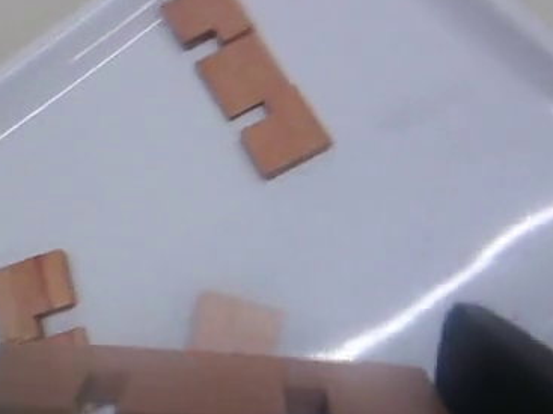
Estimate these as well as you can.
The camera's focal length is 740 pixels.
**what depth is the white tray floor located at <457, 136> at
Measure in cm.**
24.0 cm

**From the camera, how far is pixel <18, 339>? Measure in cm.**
22.1 cm

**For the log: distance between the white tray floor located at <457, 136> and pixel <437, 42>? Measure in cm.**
3.4 cm

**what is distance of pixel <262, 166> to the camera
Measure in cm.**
23.7 cm

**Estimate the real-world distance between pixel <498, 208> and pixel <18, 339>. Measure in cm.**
15.1 cm

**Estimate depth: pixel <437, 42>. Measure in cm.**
25.1 cm

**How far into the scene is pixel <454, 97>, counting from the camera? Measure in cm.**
24.5 cm

